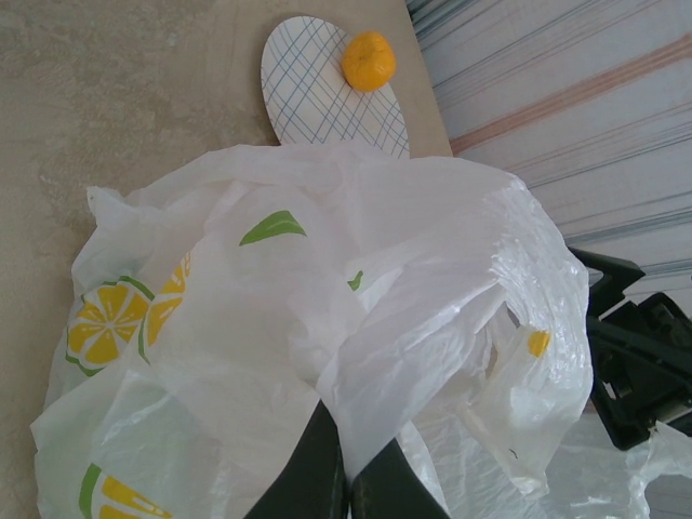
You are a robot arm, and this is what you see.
Prompt: Is the surface at x=628, y=385 nearer the camera than the surface at x=34, y=50 is?
Response: yes

Prompt: Tell me if the surface at x=253, y=28 is farther away than the surface at x=16, y=362.
Response: yes

Prompt: Find the distance between the surface at x=644, y=448 and the camera. [cm] Number only.
Response: 25.0

Prompt: How far is the surface at x=23, y=177 from me, looking through this camera, in cm? Number only.
Response: 28.0

